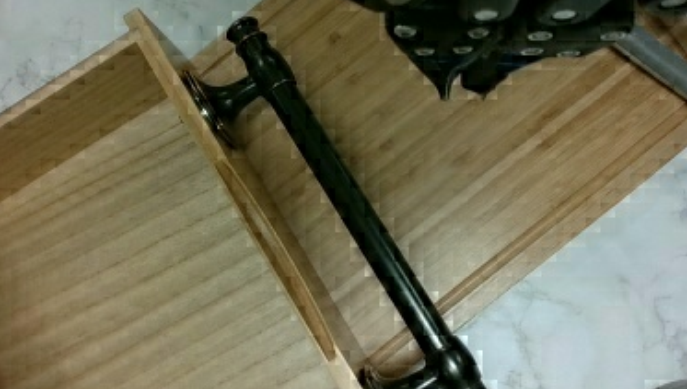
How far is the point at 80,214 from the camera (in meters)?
0.45

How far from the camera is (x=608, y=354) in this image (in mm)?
408

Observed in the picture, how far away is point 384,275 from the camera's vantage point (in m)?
0.36

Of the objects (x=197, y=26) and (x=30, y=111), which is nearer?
(x=30, y=111)

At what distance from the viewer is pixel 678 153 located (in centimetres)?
41.9

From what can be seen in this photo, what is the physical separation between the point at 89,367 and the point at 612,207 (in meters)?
0.41

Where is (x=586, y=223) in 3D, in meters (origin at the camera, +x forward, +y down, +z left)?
(0.414, 0.022, -0.178)

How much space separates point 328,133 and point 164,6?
0.588 feet

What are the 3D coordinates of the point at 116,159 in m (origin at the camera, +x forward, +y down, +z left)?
(0.454, -0.028, 0.179)

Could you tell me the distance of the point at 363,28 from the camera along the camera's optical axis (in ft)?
1.48

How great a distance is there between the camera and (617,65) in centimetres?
42.4

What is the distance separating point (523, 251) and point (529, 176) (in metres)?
0.06

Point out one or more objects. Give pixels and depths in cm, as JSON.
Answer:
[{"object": "dark bar handle", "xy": [358, 222], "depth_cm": 37.0}, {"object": "bamboo cutting board", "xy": [505, 166], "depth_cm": 42.5}]

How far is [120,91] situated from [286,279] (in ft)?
0.63

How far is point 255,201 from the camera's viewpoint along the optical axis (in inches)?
14.20

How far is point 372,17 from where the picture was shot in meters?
0.45
